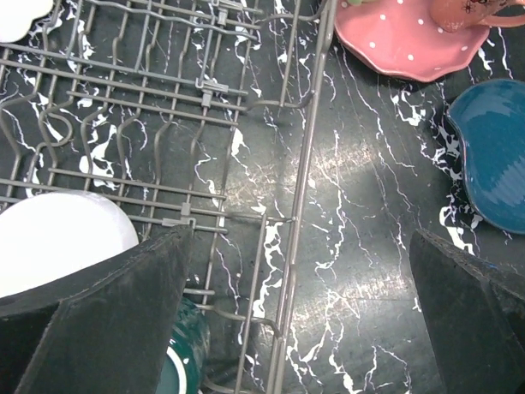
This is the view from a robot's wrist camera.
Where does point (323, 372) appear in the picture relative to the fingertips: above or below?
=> below
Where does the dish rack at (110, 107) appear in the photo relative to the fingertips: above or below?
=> above
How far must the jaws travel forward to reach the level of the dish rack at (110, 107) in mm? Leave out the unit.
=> 190
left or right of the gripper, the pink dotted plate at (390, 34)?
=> right
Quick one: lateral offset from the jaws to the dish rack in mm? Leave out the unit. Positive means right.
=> -174
